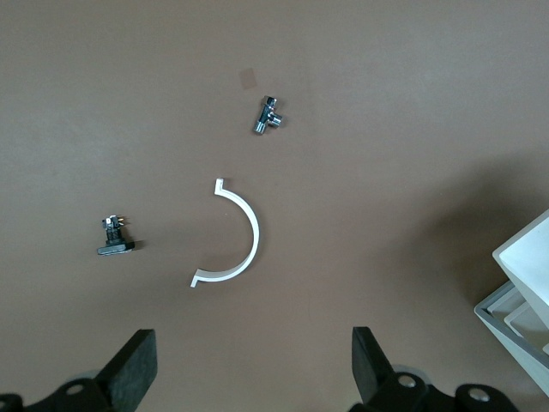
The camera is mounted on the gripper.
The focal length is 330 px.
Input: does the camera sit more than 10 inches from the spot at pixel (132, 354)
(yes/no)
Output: no
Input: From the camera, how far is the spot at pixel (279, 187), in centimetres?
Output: 56.4 centimetres
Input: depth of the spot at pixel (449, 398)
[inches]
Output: 4.0 inches
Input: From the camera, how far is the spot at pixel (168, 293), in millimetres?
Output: 596 millimetres
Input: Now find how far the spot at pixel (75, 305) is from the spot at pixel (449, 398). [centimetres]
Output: 66.2 centimetres
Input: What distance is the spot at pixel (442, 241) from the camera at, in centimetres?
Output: 58.1 centimetres
